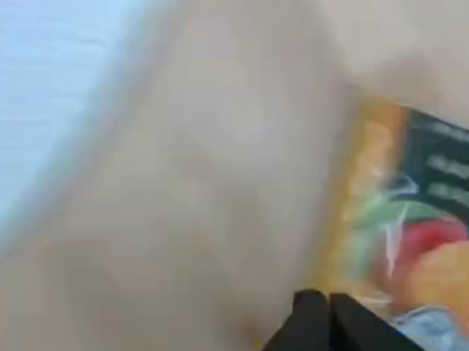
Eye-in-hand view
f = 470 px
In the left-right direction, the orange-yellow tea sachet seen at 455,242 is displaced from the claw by 4 cm to the right.
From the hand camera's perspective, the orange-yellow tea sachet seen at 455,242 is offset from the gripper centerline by 1 cm up.
